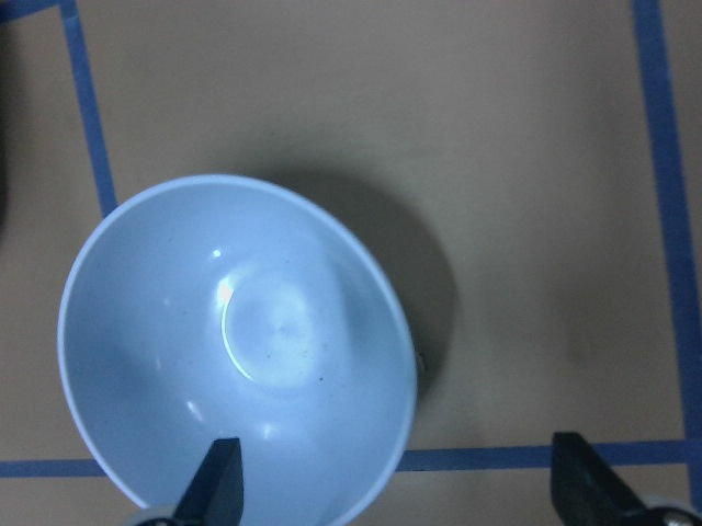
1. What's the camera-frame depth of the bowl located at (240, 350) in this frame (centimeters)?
22.6 centimeters
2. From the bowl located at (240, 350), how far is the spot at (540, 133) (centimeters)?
15.3 centimeters
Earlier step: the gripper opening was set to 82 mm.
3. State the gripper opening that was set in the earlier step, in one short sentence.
The gripper opening was set to 82 mm.
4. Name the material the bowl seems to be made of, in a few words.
Glossy ceramic or plastic
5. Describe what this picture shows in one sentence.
A glossy, pale bowl sits empty on a brownish surface marked with blue lines, with two dark gripper fingers at the bottom edge of the view.
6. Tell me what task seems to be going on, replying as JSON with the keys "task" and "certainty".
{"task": "possibly approaching the bowl to grasp or move it", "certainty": "low"}
